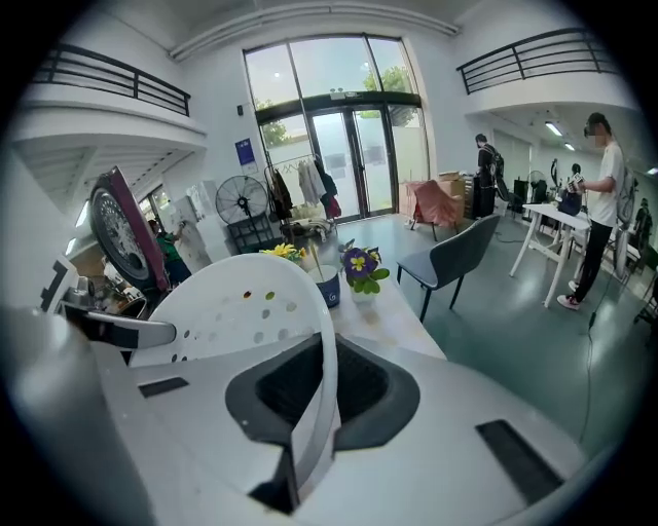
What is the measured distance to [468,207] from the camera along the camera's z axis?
2.34m

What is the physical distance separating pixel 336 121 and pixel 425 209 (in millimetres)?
2421

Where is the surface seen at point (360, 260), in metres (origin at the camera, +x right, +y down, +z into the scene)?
(0.061, 0.000, 0.300)

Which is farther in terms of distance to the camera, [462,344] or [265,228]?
[265,228]

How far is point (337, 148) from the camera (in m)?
2.73

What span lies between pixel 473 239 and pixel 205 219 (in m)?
3.49

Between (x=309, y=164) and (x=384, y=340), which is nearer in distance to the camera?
(x=384, y=340)

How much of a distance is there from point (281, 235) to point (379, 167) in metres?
2.56

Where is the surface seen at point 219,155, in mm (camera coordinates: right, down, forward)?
(-2076, -1996, 2262)

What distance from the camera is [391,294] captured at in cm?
37.7

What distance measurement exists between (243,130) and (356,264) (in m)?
3.44

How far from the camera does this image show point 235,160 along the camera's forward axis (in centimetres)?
236.8

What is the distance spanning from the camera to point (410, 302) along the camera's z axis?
46.26 inches

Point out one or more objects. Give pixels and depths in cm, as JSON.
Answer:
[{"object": "tray", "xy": [238, 299], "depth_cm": 15.3}]

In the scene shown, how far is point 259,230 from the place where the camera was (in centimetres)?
301.2

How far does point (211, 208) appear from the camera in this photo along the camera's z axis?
2.42 metres

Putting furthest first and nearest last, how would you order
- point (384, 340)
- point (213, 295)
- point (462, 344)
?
1. point (462, 344)
2. point (384, 340)
3. point (213, 295)

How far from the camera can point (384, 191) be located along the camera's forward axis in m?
3.20
